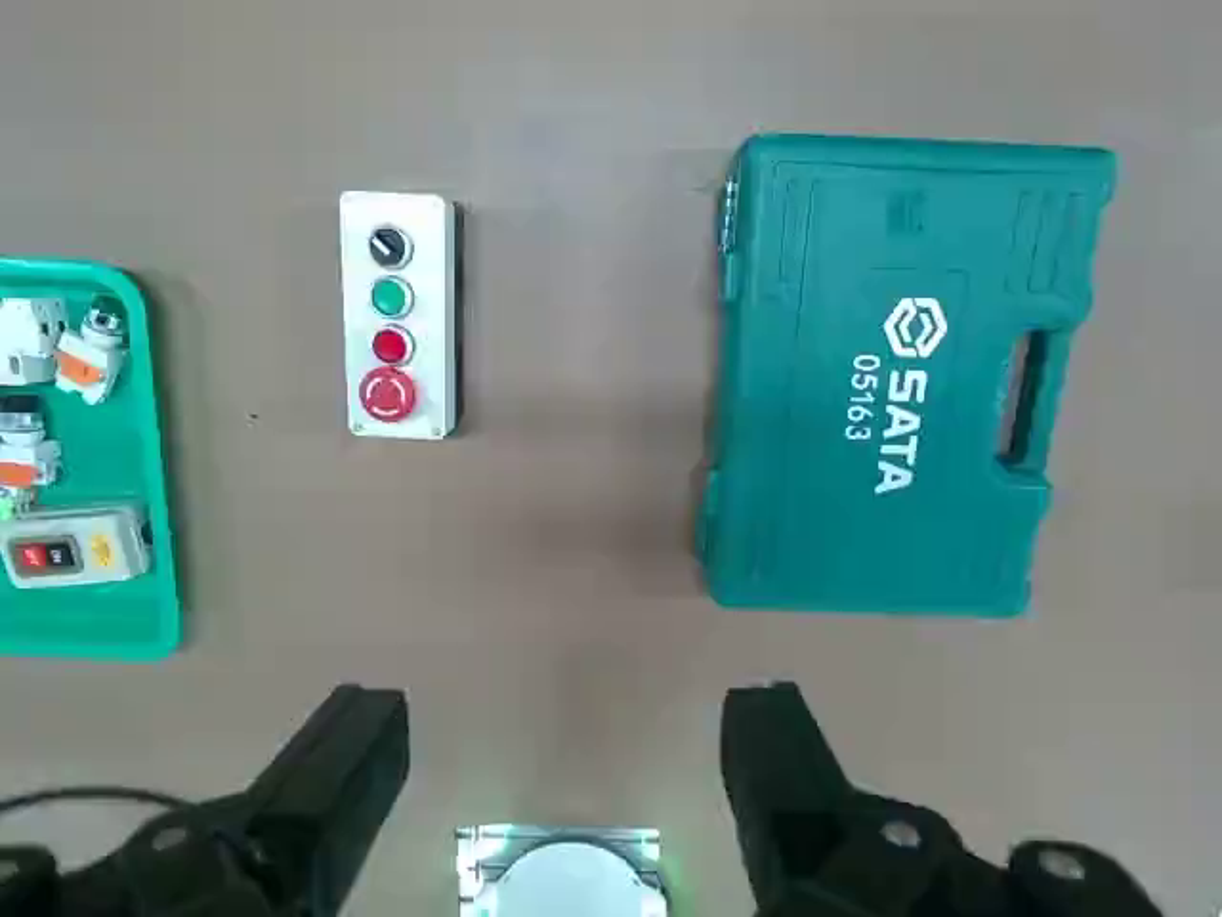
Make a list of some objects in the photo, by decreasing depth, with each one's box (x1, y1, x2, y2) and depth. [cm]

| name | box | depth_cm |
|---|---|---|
| green plastic tray | [0, 258, 181, 661] | 60.6 |
| green plastic tool case | [699, 136, 1115, 617] | 50.6 |

